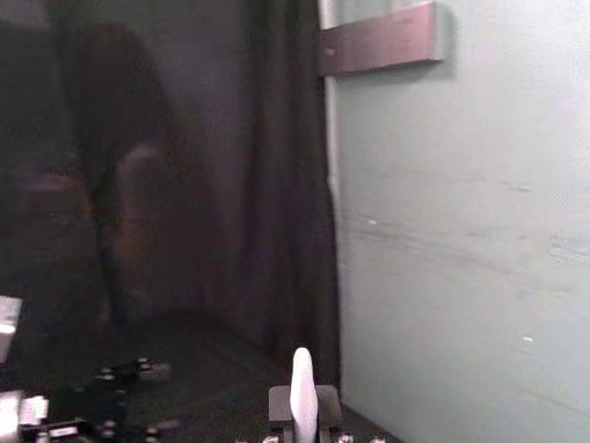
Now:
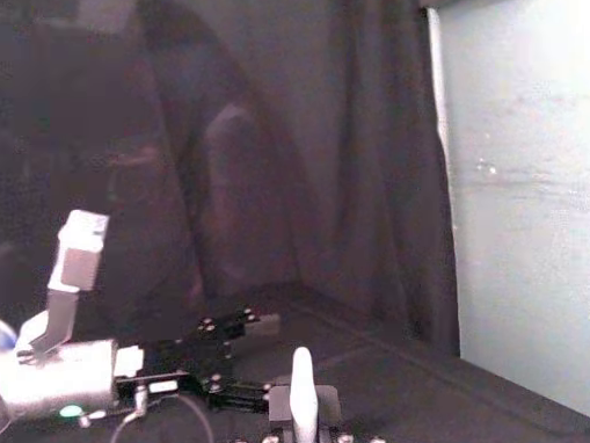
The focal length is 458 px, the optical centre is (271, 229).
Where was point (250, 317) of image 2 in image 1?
[144, 366]
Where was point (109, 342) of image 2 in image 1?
[16, 396]
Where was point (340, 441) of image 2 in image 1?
on the gripper
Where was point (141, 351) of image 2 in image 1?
[46, 401]
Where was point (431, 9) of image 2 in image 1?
[328, 80]
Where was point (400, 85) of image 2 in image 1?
[301, 140]
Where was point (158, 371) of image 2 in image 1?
[59, 419]
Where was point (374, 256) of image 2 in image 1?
[272, 288]
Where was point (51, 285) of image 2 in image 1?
out of view
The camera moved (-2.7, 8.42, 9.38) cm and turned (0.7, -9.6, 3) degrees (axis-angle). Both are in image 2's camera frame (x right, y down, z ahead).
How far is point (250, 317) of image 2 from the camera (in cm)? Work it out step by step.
In image 1: (144, 366)
Lens distortion: small
Without the rotation = (144, 366) rotated by (-0.7, 9.6, -3) degrees = (231, 372)
Disparity in y = 372 - 317 = 55 px
Pixels from centre = 372 - 229 = 143 px
Depth = (focal length * move down - pixels from centre * move ahead) / disparity = (458 * 8.42 - 143 * 9.38) / 55 = (3856.36 - 1341.34) / 55 = 2515.02 / 55 = 45.7 cm
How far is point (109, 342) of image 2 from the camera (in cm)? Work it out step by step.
In image 1: (16, 396)
Lens distortion: small
Without the rotation = (16, 396) rotated by (-0.7, 9.6, -3) degrees = (116, 400)
Disparity in y = 400 - 342 = 58 px
Pixels from centre = 400 - 229 = 171 px
Depth = (focal length * move down - pixels from centre * move ahead) / disparity = (458 * 8.42 - 171 * 9.38) / 58 = (3856.36 - 1603.98) / 58 = 2252.38 / 58 = 38.8 cm
